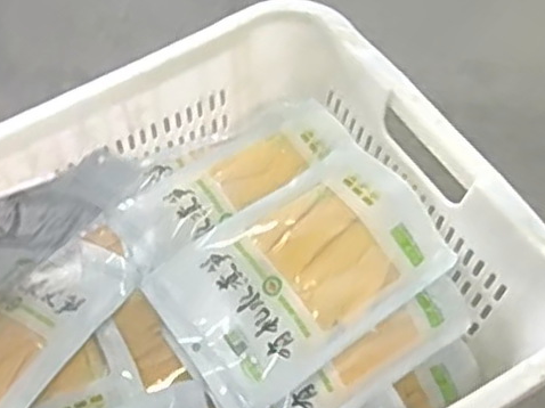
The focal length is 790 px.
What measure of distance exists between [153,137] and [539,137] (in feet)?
1.639

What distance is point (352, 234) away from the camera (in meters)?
0.729

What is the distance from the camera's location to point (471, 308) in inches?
30.33

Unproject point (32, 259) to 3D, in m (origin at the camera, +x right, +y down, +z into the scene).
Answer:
(-0.206, 0.048, 0.661)

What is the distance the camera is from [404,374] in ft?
2.388

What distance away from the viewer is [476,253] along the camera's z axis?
726 millimetres

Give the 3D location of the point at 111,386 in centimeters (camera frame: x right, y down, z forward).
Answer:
(-14.0, 15.9, 67.6)

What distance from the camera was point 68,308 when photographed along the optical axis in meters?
0.694

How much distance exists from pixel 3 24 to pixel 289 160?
47.8 centimetres

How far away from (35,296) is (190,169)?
195 mm

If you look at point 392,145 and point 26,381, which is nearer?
point 26,381

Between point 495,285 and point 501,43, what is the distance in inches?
19.80

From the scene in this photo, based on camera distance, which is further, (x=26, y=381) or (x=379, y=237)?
(x=379, y=237)

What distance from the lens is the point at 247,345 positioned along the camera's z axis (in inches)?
27.24

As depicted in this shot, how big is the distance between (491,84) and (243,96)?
0.389 m

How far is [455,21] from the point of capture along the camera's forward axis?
1.127 m

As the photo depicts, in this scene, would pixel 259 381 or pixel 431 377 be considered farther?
pixel 431 377

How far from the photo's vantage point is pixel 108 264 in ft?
2.369

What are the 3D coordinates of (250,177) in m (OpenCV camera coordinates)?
(-0.022, -0.026, 0.770)

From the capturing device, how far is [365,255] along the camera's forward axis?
2.374 ft

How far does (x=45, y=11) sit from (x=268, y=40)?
0.403 metres
